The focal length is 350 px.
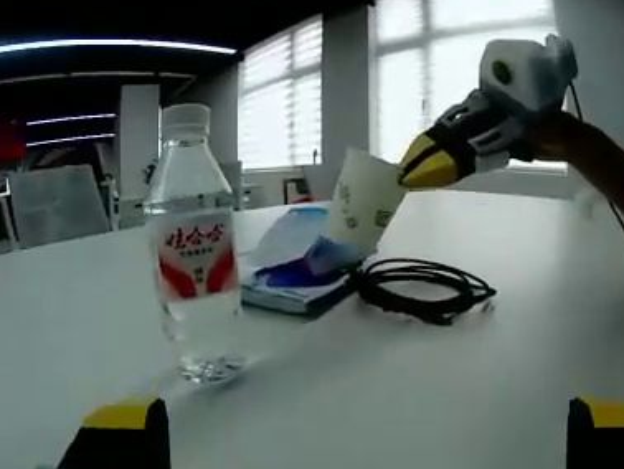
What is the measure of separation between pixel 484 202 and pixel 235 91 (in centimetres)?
449.0

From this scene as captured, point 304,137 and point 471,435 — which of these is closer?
point 471,435

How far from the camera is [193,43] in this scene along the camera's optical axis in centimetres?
380.0

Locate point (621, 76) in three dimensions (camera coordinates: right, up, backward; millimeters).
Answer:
(1967, 1094, -1443)

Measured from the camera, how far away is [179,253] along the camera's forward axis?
188 mm

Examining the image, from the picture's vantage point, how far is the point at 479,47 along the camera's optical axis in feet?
7.422

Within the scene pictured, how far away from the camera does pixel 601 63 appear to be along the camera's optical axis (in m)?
1.537

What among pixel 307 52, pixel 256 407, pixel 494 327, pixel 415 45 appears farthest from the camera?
pixel 307 52

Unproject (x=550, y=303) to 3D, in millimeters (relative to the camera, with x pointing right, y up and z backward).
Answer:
(242, -72, -293)

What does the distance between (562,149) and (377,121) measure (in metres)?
3.057

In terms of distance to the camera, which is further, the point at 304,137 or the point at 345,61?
the point at 304,137

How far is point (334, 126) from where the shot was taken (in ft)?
11.516

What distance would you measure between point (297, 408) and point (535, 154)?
314 millimetres

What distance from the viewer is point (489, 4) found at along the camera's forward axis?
2.107m

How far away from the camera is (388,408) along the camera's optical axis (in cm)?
18.0

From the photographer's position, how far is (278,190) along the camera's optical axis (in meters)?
4.210

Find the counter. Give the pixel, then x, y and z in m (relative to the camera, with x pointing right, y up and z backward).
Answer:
[400,416], at (0.045, -0.102, -0.172)

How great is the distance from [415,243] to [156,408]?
1.841 ft
